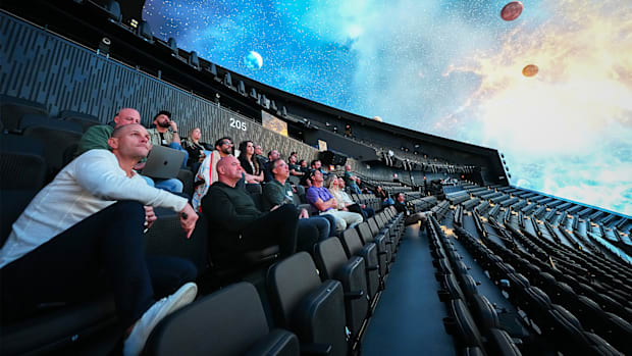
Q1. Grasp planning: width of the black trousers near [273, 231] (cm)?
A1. Roughly 38.0 centimeters.

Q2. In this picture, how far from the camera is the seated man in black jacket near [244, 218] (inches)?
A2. Approximately 93.6 inches.

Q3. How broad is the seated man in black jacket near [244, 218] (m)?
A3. My estimate is 0.569 meters.

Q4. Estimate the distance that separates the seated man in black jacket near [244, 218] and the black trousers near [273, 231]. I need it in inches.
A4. I get 11.6 inches.

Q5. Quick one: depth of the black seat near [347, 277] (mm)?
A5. The black seat near [347, 277] sits about 1879 millimeters away.

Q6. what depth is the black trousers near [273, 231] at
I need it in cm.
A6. Close to 230.0 centimeters.

